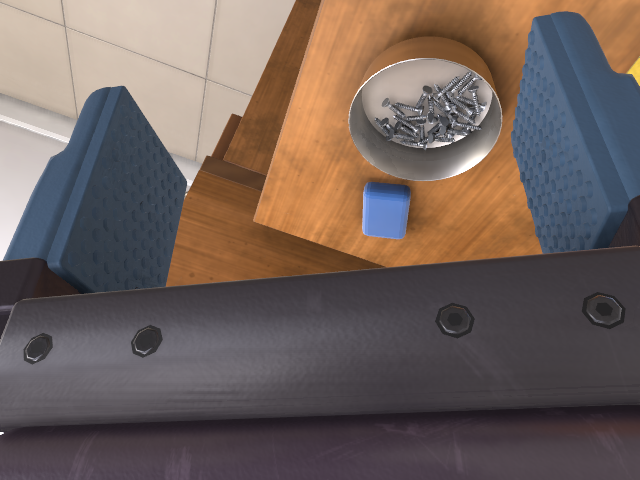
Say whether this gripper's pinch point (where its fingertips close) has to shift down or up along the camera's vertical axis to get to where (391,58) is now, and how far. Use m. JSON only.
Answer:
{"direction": "up", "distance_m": 0.080}

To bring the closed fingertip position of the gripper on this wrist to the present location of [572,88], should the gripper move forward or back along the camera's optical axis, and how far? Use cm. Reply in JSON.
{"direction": "back", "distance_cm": 3.7}

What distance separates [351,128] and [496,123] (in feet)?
0.317

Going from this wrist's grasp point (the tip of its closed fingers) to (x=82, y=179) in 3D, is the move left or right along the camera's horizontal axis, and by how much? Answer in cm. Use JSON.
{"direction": "left", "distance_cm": 5.3}

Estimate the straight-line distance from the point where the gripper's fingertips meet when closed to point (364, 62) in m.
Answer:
0.227

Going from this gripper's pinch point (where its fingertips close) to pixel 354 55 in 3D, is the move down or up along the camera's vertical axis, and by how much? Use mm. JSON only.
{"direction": "up", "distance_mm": 93}

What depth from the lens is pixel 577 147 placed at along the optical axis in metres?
0.085

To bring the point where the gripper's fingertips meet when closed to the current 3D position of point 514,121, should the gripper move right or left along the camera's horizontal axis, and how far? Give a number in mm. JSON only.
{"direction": "right", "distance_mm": 48}

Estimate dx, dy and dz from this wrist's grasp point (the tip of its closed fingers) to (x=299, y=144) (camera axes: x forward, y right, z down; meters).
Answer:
(0.276, -0.019, -0.046)

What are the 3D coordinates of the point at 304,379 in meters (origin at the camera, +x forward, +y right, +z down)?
(0.062, -0.002, 0.018)

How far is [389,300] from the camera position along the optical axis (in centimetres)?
6.6

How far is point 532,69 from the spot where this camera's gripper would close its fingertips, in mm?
49

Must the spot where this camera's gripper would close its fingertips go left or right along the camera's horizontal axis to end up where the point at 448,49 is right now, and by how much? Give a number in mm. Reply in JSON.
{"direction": "right", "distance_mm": 76}

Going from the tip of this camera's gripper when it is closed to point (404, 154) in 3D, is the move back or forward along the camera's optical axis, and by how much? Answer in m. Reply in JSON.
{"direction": "forward", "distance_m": 0.248}

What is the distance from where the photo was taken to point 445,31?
0.307 metres

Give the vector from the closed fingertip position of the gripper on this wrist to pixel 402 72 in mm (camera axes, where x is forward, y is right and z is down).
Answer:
(206, 54, -82)

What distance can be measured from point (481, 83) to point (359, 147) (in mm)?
92

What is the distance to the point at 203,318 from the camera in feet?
0.230

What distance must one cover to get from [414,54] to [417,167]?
3.79 inches

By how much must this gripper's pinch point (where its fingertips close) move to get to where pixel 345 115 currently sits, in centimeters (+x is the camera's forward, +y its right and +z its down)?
(24.5, 1.7, -6.2)
